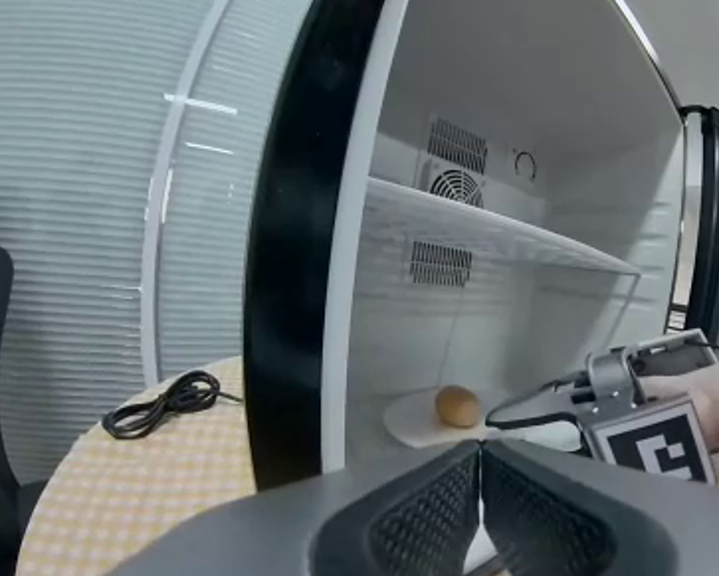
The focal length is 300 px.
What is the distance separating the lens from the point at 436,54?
24.3 centimetres

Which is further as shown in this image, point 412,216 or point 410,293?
point 410,293

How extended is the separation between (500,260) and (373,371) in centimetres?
22.9

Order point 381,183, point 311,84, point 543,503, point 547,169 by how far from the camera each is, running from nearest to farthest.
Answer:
point 543,503
point 311,84
point 381,183
point 547,169

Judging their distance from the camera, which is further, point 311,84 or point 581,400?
point 581,400

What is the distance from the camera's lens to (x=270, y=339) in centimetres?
8.6

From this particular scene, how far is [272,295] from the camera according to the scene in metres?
0.084

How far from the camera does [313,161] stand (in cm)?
8.2

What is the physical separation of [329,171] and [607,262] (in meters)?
0.274

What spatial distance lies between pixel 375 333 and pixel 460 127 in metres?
0.267

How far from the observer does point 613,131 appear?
263mm

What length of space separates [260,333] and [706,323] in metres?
0.405

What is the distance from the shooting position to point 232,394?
0.464m

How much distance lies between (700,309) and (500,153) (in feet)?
1.071

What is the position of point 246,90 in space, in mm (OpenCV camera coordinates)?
(-316, -492, 721)

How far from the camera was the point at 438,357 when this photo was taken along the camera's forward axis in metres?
0.364

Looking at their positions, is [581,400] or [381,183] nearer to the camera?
[381,183]

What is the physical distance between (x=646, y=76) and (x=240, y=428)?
0.617 m

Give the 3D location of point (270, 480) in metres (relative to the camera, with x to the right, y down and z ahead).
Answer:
(-0.032, 0.060, 0.090)

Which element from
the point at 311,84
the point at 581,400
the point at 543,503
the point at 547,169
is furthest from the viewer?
the point at 547,169

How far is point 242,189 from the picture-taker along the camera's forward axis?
0.763 m

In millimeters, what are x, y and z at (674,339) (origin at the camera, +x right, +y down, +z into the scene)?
(225, 39, 136)

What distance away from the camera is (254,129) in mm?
747
